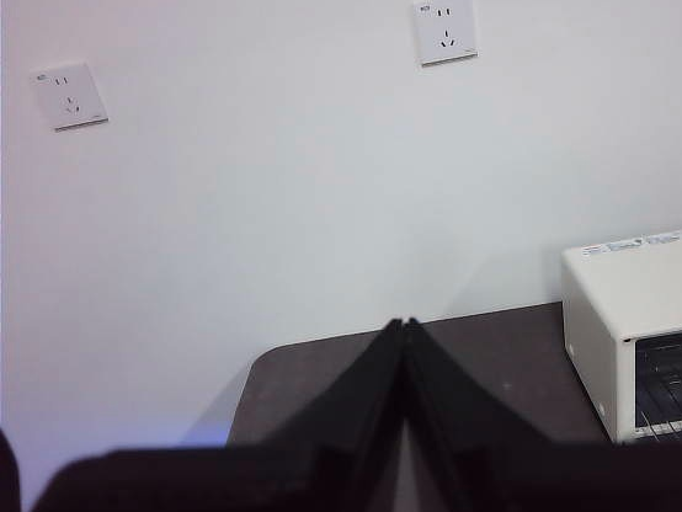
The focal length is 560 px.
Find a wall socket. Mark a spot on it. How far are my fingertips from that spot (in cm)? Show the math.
Where the fingertips would meet: at (407, 359), depth ≈ 12.3 cm
Wall socket: at (445, 20), depth ≈ 82.2 cm
Ahead = object depth - fingertip depth = 82.2 - 12.3 = 69.9 cm
Right of the fingertips ≈ 6.0 cm
Down from the fingertips ≈ -33.0 cm
Total distance = √(ahead² + right² + down²) = √(69.9² + 6.0² + (-33.0)²) = 77.5 cm
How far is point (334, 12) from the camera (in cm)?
81.3
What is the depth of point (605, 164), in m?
0.929
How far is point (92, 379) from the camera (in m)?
1.048
